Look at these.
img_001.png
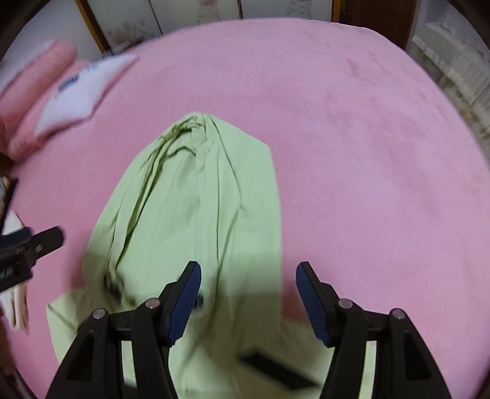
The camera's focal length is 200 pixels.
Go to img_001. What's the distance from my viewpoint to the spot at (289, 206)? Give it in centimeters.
~21.1 cm
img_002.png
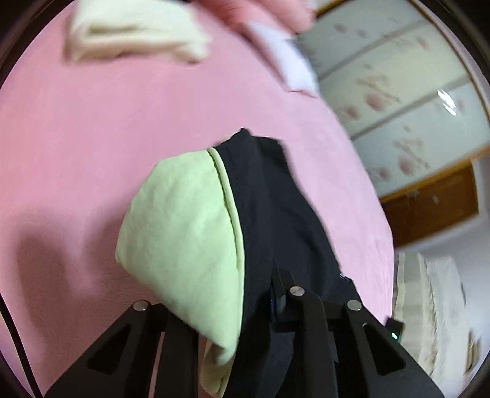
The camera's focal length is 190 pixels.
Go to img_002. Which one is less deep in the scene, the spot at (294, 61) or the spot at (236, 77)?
The spot at (236, 77)
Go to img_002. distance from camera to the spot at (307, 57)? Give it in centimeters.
~143.5 cm
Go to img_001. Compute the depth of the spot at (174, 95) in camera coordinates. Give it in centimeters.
~36.4 cm
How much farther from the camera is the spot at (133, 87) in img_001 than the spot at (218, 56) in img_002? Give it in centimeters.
14.2 cm
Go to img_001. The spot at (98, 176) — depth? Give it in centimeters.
~29.6 cm
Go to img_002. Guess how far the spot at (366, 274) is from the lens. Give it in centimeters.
~37.5 cm
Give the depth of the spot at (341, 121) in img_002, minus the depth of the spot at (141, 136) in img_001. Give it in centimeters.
127.0 cm
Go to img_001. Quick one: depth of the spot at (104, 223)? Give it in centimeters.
~21.4 cm
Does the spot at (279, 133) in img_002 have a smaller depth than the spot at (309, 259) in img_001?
No
